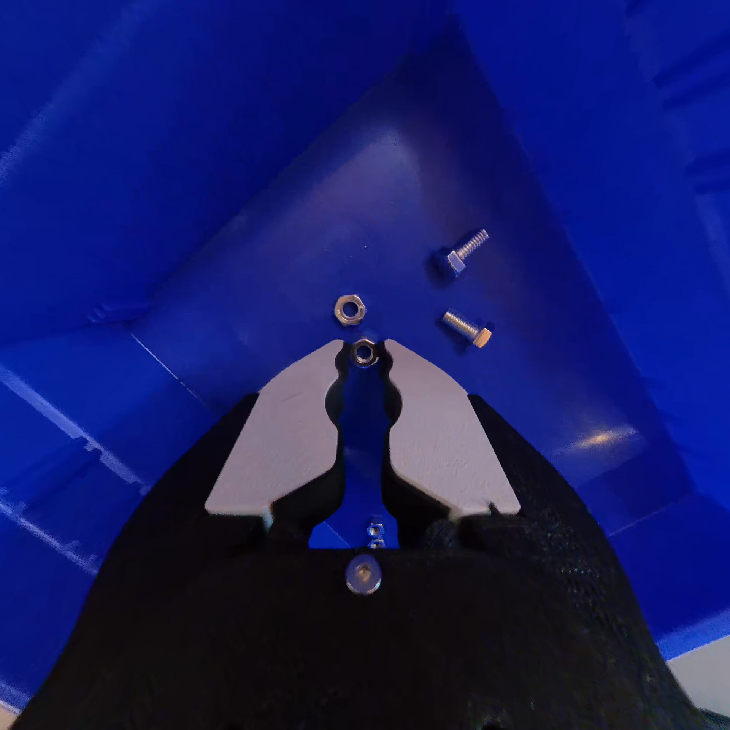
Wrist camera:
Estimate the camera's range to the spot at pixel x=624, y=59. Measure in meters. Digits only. 0.077
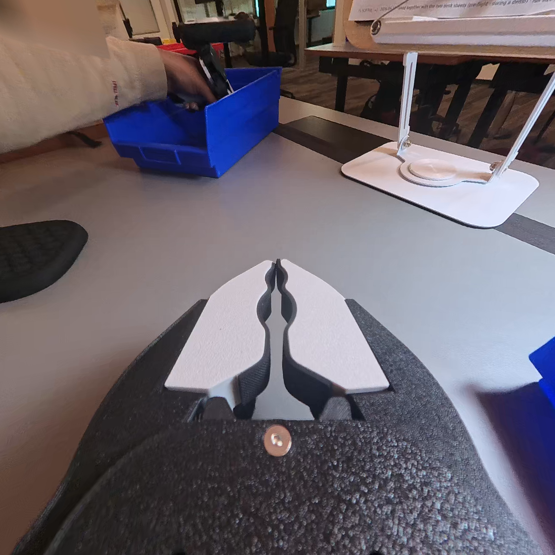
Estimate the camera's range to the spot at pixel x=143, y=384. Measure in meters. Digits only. 0.064
